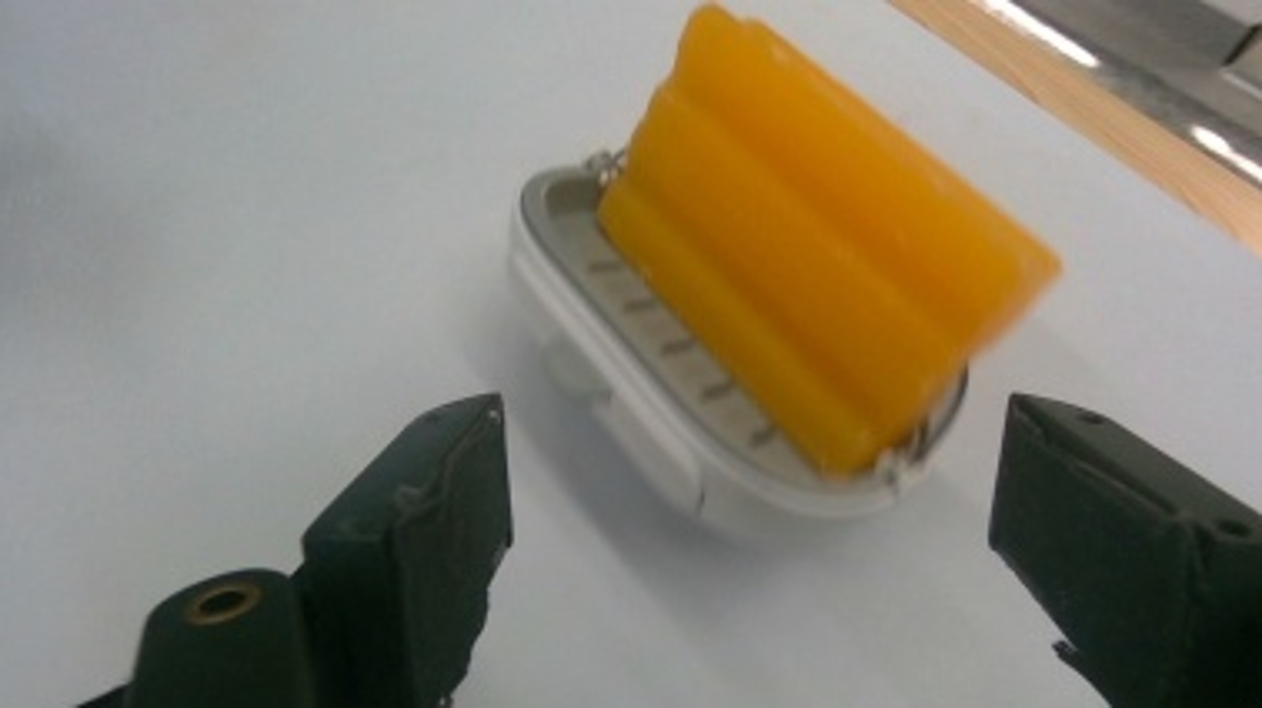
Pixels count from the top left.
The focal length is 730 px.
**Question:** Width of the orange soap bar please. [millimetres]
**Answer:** Maybe 66 mm.

